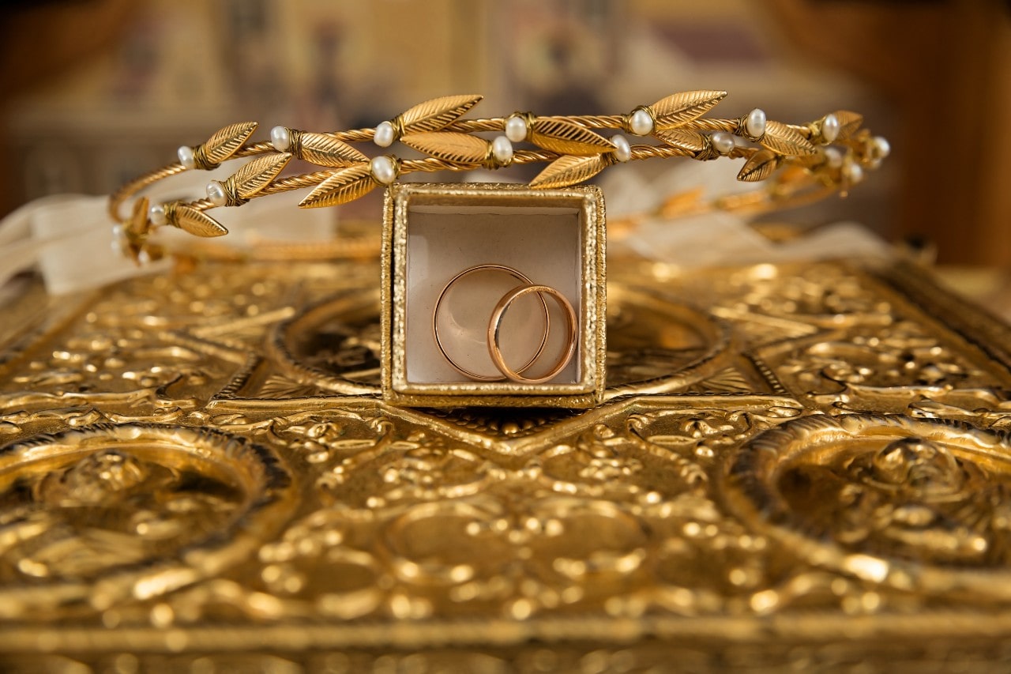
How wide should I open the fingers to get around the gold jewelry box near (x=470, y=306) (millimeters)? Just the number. 45
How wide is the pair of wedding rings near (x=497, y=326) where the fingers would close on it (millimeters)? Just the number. 27
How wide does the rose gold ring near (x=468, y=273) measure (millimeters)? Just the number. 23
